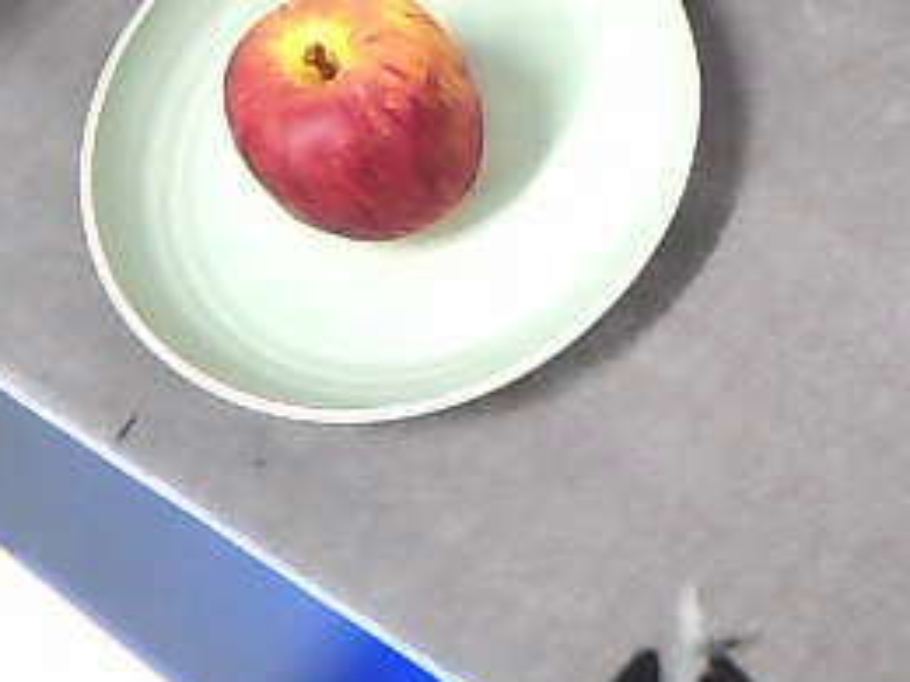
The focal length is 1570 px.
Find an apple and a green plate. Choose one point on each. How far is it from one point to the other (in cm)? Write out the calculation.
Apple: at (351, 96), depth ~ 44.4 cm
Green plate: at (302, 323), depth ~ 49.2 cm
Difference across the image ~ 6.7 cm
Depth difference = 49.2 - 44.4 = 4.8 cm
Total distance = sqrt(difference across the image**2 + depth difference**2) = sqrt(6.7**2 + 4.8**2) = 8.2 cm
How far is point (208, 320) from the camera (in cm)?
49.1
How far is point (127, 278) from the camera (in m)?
0.487
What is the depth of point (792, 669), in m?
0.439
